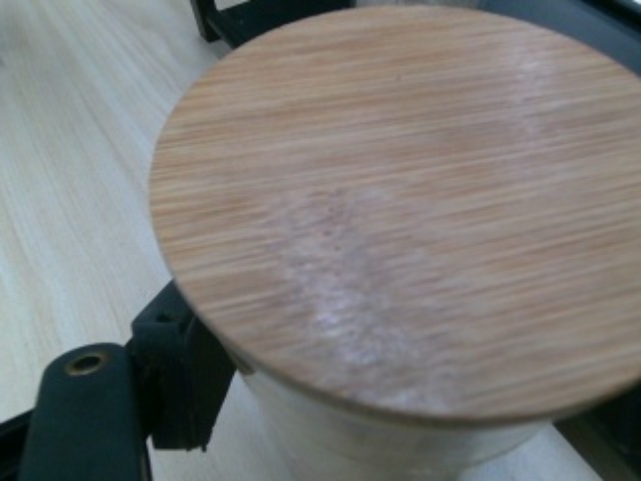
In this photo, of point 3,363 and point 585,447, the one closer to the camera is point 585,447.
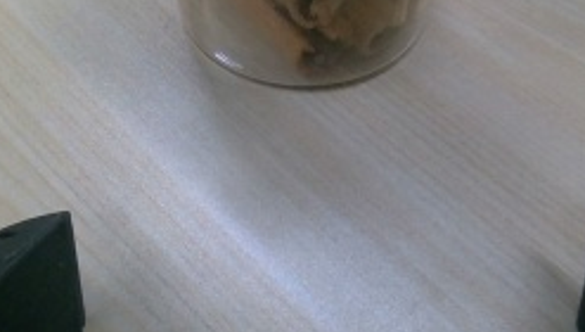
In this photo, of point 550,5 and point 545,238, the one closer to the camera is point 545,238.
